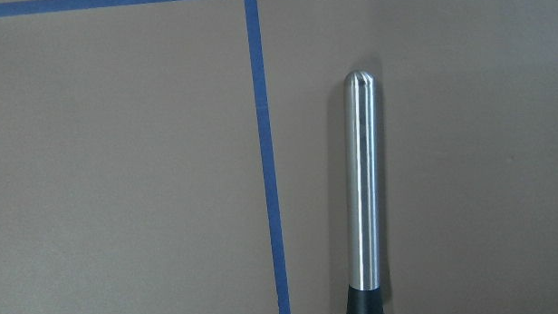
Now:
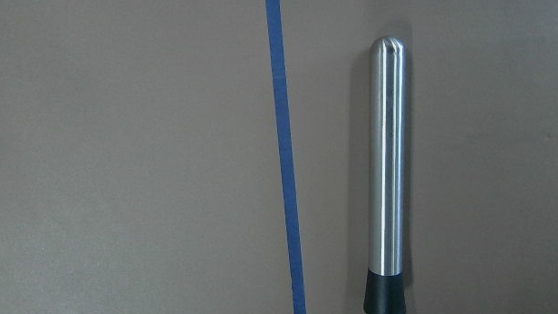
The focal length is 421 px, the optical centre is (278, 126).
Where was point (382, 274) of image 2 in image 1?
[361, 289]
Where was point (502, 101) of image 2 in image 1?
[466, 126]
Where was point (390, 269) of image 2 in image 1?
[369, 284]
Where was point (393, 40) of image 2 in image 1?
[364, 73]
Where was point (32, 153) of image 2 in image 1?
[34, 182]
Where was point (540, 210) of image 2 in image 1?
[506, 226]
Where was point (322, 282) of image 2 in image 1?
[305, 298]
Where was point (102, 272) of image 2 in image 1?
[99, 292]
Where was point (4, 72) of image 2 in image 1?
[9, 107]
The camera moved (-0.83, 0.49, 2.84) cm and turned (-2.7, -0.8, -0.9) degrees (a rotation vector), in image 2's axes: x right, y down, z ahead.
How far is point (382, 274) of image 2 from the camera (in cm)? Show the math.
Match in image 1: (361, 289)
Lens distortion: small
With the camera's turn undone = (361, 289) rotated by (2.7, 0.8, 0.9) degrees = (363, 268)
Disparity in x = 363 − 382 = -19 px
Pixels from centre = 363 − 278 = 85 px
Depth = (focal length × move right − pixels from centre × move ahead) ÷ disparity = (421 × (-0.83) − 85 × 2.84) ÷ (-19) = (-349.43 − 241.4) ÷ (-19) = -590.83 ÷ (-19) = 31.1 cm
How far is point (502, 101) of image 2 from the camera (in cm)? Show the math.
Match in image 1: (466, 126)
Lens distortion: small
With the camera's turn undone = (466, 126) rotated by (2.7, 0.8, 0.9) degrees = (473, 109)
Disparity in x = 473 − 502 = -29 px
Pixels from centre = 473 − 278 = 195 px
Depth = (focal length × move right − pixels from centre × move ahead) ÷ disparity = (421 × (-0.83) − 195 × 2.84) ÷ (-29) = (-349.43 − 553.8) ÷ (-29) = -903.23 ÷ (-29) = 31.1 cm
